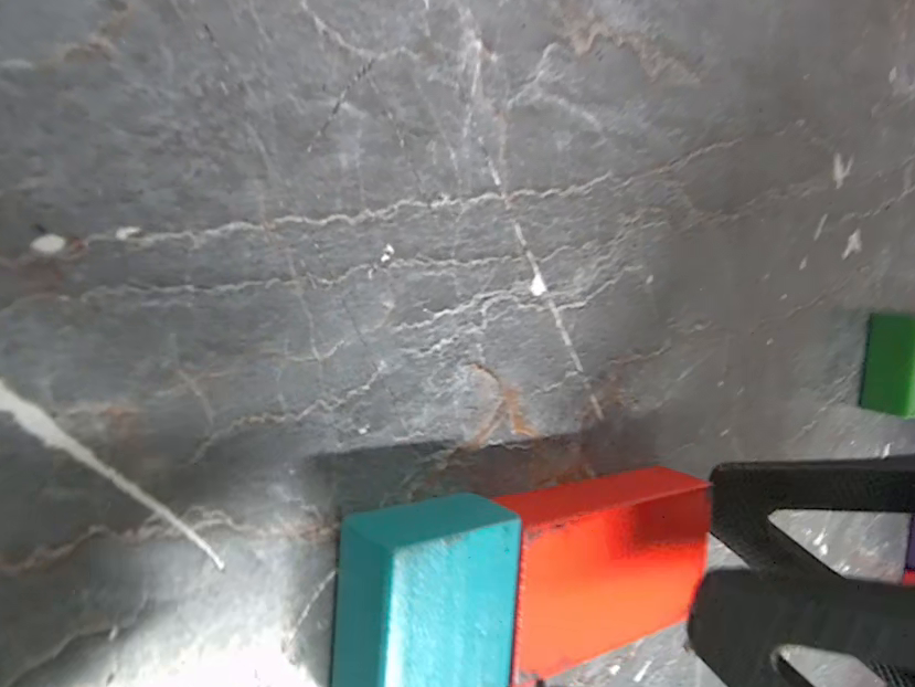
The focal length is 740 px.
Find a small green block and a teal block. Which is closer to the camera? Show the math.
Small green block: pixel (910, 339), depth ≈ 23.1 cm
Teal block: pixel (424, 615), depth ≈ 11.9 cm
Comparison: 11.9 < 23.1
Closer: teal block
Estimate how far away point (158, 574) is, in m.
0.108
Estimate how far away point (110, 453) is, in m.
0.102
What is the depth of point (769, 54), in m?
0.188
